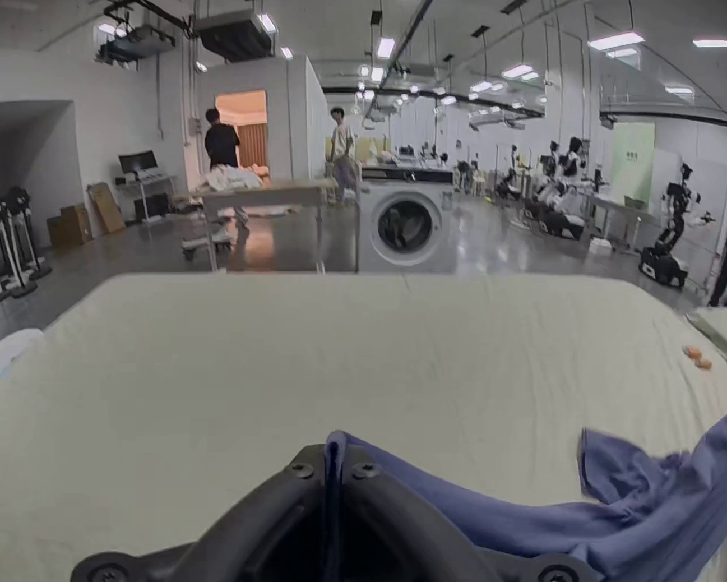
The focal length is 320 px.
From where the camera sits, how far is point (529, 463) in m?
0.354

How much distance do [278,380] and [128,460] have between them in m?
0.272

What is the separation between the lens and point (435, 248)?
206.0 cm

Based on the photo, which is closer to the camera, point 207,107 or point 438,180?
point 438,180

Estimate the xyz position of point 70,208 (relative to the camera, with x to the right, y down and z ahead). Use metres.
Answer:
(-4.469, -1.379, 3.389)

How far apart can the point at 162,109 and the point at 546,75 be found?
325.06 inches

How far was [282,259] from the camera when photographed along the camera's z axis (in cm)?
282.1

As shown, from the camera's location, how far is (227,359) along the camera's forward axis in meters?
0.541

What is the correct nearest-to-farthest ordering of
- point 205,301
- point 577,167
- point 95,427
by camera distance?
point 95,427 → point 205,301 → point 577,167

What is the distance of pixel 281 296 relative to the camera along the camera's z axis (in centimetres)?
79.1

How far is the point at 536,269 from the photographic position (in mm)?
2932

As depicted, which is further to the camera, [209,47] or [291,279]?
[209,47]

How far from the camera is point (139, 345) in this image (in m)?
0.548

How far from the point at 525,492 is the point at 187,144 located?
704.4cm

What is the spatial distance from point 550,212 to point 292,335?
5024 millimetres

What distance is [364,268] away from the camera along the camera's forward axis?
81.67 inches

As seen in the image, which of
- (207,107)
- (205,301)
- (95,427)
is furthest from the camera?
(207,107)

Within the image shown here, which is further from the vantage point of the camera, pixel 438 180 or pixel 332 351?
pixel 438 180

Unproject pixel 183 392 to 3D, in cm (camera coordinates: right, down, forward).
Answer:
(-29.5, 16.5, 44.7)

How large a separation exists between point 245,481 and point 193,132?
7.120m

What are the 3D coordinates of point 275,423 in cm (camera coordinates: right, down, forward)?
(-12.3, 18.8, 41.2)

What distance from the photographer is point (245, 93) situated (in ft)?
18.312

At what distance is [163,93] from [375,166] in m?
5.842
